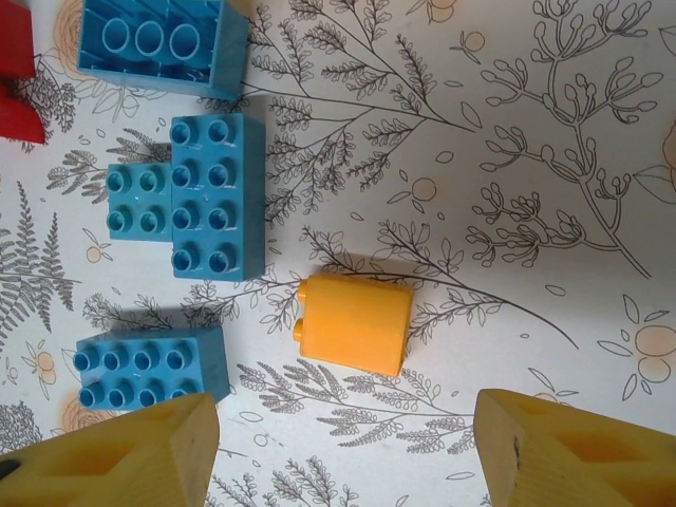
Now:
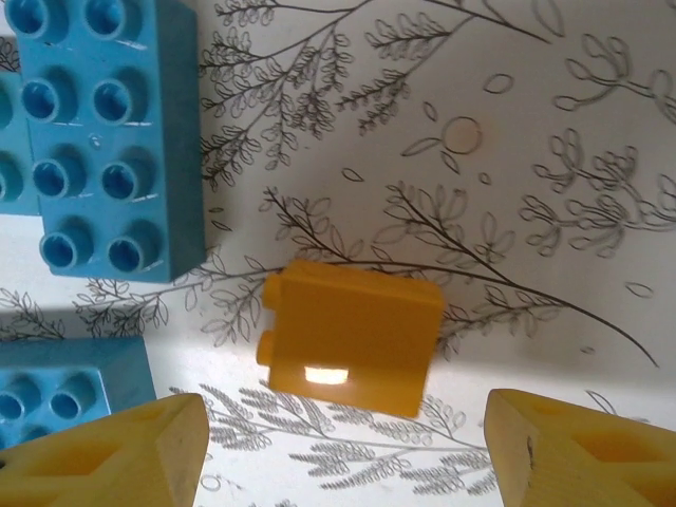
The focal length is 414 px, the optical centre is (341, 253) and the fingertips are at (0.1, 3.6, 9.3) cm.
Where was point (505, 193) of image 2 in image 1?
[455, 225]
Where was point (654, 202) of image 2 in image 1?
[556, 228]
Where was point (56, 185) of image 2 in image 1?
[183, 223]
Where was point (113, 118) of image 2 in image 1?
[217, 185]
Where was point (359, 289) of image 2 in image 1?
[357, 286]
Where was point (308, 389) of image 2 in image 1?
[325, 355]
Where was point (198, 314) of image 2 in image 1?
[258, 310]
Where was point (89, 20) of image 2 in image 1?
[209, 135]
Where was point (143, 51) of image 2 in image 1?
[235, 148]
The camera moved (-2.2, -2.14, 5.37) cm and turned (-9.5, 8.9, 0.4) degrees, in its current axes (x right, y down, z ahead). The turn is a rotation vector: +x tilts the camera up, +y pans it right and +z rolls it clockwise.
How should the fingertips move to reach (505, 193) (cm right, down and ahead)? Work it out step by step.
Match in image 1: (455, 225)
Lens distortion: small
Corrected for the turn = (455, 225) rotated by (9.5, -8.9, -0.4) degrees = (390, 156)
Parallax in x = 390 - 505 = -115 px
Pixels from centre = 390 - 341 = 49 px
Depth = (focal length * move right - pixels from centre * move ahead) / parallax = (414 * (-2.2) - 49 * 5.37) / (-115) = (-910.8 - 263.13) / (-115) = -1173.93 / (-115) = 10.2 cm
Right of the camera = (x - centre x) * depth / focal length = (505 - 341) * 10.2 / 414 = 4.0 cm
Down from the camera = (y - centre y) * depth / focal length = (193 - 253) * 10.2 / 414 = -1.5 cm
From the fingertips = (right, down, depth) - fingertips = (4.0, -1.5, 10.2) - (0.1, 3.6, 9.3) = (3.9, -5.1, 0.9) cm
Between the fingers? no
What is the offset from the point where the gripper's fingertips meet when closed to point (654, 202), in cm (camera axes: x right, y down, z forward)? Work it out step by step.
Match in image 1: (556, 228)
Lens distortion: small
Corrected for the turn = (556, 228) rotated by (9.5, -8.9, -0.4) degrees = (483, 160)
Parallax in x = 483 - 654 = -171 px
Pixels from centre = 483 - 341 = 142 px
Depth = (focal length * move right - pixels from centre * move ahead) / parallax = (414 * (-2.2) - 142 * 5.37) / (-171) = (-910.8 - 762.54) / (-171) = -1673.34 / (-171) = 9.8 cm
Right of the camera = (x - centre x) * depth / focal length = (654 - 341) * 9.8 / 414 = 7.4 cm
Down from the camera = (y - centre y) * depth / focal length = (202 - 253) * 9.8 / 414 = -1.2 cm
From the fingertips = (right, down, depth) - fingertips = (7.4, -1.2, 9.8) - (0.1, 3.6, 9.3) = (7.3, -4.8, 0.5) cm
Between the fingers? no
